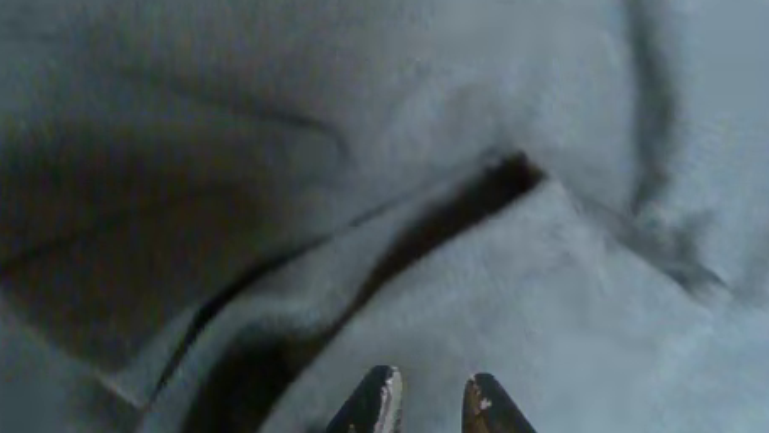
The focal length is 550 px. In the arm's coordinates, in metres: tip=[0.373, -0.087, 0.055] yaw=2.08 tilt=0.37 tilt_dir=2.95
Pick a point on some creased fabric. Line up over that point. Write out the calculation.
Creased fabric: pixel (705, 97)
Spot straight below the gripper: (382, 283)
Gap right in the image ~ 0.104 m
Gap up in the image ~ 0.052 m
Image right, in the arm's axes = (cos(yaw), sin(yaw)) = (cos(2.08), sin(2.08)) = (-0.487, 0.873)
Image up, in the arm's axes = (-sin(yaw), cos(yaw)) = (-0.873, -0.487)
Move = gap right * image right + gap up * image up = 0.104 * (-0.487, 0.873) + 0.052 * (-0.873, -0.487) = (-0.096, 0.065) m
Goal = tip + move = (0.373, -0.087) + (-0.096, 0.065) = (0.277, -0.022) m
Length of the move = sqrt((-0.096)**2 + 0.065**2) = 0.116 m
Lined up already (within 0.02 m)? 0.116 >= 0.02, so no
